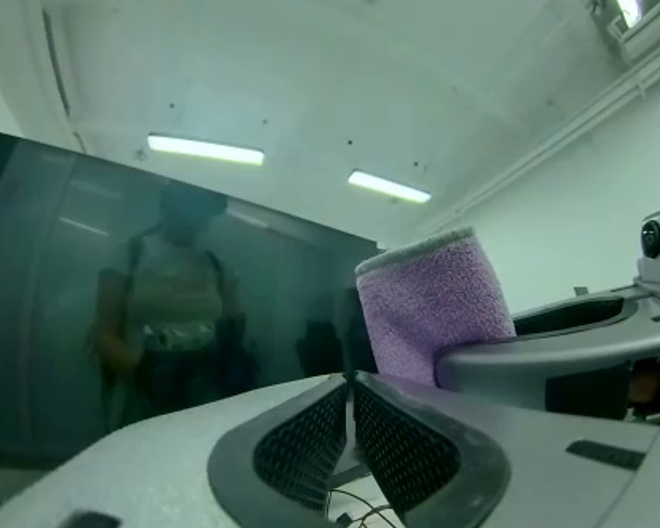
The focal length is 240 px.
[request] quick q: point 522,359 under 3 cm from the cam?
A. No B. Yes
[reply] A
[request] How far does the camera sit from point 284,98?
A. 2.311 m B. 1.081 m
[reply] A
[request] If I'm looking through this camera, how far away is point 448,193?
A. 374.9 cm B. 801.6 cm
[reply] A
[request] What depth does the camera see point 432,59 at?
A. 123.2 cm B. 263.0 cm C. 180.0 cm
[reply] C
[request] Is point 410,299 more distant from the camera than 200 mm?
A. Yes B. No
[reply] B
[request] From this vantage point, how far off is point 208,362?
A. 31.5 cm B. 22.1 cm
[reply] B
